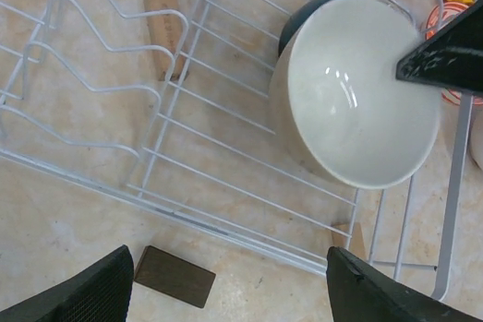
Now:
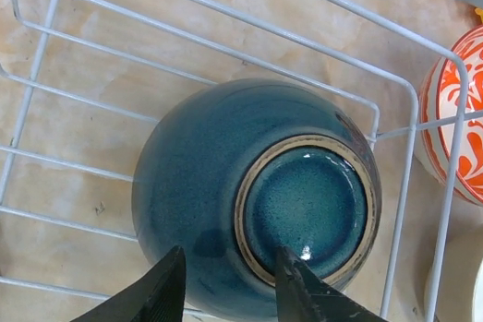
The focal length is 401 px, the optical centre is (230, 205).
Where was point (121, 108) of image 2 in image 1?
[251, 7]
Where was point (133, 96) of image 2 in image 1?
[257, 2]
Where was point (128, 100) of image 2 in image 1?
[255, 4]
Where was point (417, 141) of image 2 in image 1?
hidden
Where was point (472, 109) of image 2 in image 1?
hidden
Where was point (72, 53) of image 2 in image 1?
out of view
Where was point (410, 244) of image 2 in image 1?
hidden
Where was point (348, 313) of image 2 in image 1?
on the gripper
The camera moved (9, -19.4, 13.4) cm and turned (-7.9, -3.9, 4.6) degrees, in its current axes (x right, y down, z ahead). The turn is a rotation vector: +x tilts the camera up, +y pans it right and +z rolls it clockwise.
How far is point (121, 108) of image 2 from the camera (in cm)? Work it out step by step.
Same point in image 1: (251, 7)
Lens distortion: small
Corrected for the turn = (251, 7) rotated by (7.9, 3.9, -4.6) degrees = (262, -71)
Parallax in y = -71 - 108 = -179 px
Pixels from centre = -71 - 205 = -276 px
Depth = (focal length × move down - pixels from centre × move ahead) / parallax = (401 × (-19.4) - (-276) × 13.4) / (-179) = (-7779.4 - (-3698.4)) / (-179) = -4081 / (-179) = 22.8 cm
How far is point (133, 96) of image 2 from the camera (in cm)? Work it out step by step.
Same point in image 1: (257, 2)
Lens distortion: small
Corrected for the turn = (257, 2) rotated by (7.9, 3.9, -4.6) degrees = (268, -78)
Parallax in y = -78 - 96 = -174 px
Pixels from centre = -78 - 205 = -283 px
Depth = (focal length × move down - pixels from centre × move ahead) / parallax = (401 × (-19.4) - (-283) × 13.4) / (-174) = (-7779.4 - (-3792.2)) / (-174) = -3987.2 / (-174) = 22.9 cm
